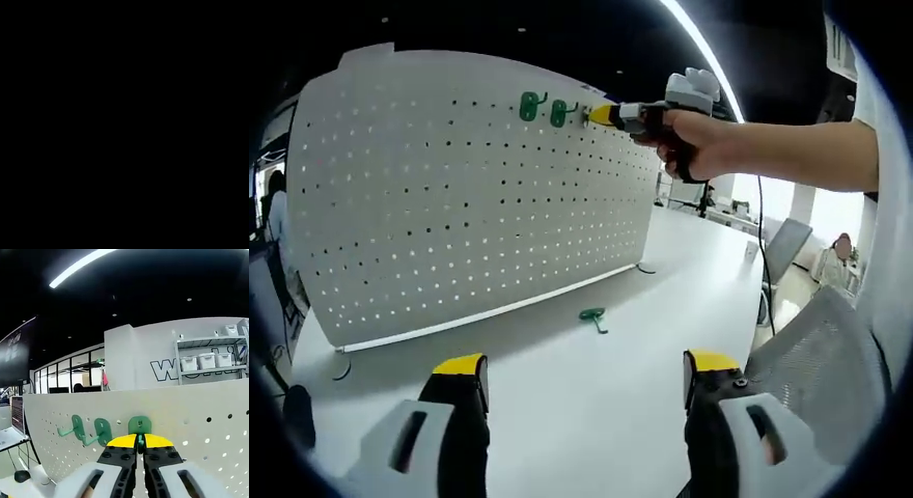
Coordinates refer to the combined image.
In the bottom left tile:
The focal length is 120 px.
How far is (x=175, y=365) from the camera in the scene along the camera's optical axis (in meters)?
2.423

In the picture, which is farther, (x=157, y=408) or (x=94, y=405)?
(x=94, y=405)

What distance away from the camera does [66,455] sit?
0.627ft

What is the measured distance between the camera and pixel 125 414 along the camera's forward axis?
134 millimetres

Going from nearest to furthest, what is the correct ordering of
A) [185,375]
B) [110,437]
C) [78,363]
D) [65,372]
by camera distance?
[110,437] < [185,375] < [78,363] < [65,372]

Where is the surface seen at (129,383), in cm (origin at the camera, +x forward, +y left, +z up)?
(261.5, -11.1, -22.3)

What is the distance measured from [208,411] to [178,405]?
34 mm

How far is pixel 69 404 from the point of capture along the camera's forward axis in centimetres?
17.8

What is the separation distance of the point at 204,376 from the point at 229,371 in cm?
59.0

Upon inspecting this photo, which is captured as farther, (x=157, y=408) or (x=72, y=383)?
(x=72, y=383)

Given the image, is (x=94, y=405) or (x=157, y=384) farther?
(x=157, y=384)

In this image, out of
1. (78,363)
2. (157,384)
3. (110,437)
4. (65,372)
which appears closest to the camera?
(110,437)

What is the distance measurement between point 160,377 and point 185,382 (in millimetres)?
598

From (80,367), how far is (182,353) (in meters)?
3.338

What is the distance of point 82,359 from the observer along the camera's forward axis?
4057 millimetres

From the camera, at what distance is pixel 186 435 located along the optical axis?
4.04 inches

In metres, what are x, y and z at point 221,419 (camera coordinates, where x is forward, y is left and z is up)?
(0.087, -0.100, -0.048)

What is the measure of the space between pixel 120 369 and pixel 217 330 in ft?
8.139

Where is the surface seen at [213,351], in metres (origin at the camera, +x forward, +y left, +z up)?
(2.073, -1.946, 0.517)

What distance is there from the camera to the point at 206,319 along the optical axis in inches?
83.15

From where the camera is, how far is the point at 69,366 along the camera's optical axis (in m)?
4.350

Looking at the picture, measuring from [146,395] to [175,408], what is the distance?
0.033 meters

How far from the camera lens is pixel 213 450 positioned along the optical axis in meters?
0.086
